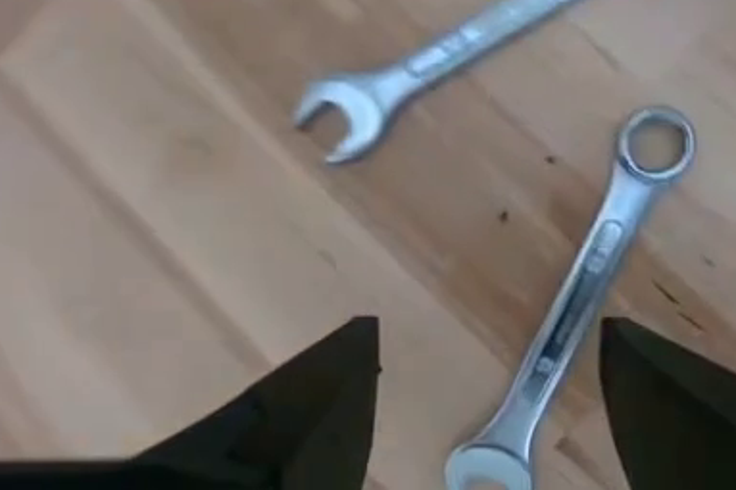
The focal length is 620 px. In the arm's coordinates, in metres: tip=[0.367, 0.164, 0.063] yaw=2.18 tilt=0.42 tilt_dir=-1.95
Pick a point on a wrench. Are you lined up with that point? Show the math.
Wrench: at (575, 331)
Spot straight below the gripper: (524, 293)
Offset right in the picture ≈ 0.014 m
Offset up in the picture ≈ -0.010 m
Picture right, in the arm's axes = (cos(yaw), sin(yaw)) = (cos(2.18), sin(2.18)) = (-0.572, 0.820)
Picture up, in the arm's axes = (-sin(yaw), cos(yaw)) = (-0.820, -0.572)
Move = offset right × picture right + offset up × picture up = 0.014 × (-0.572, 0.820) + (-0.010) × (-0.820, -0.572) = (0.000, 0.017) m
New position = tip + move = (0.367, 0.164) + (0.000, 0.017) = (0.367, 0.181) m
Distance to move = √(0.000² + 0.017²) = 0.017 m
Lined up (within 0.02 m)? 0.017 < 0.02, so yes
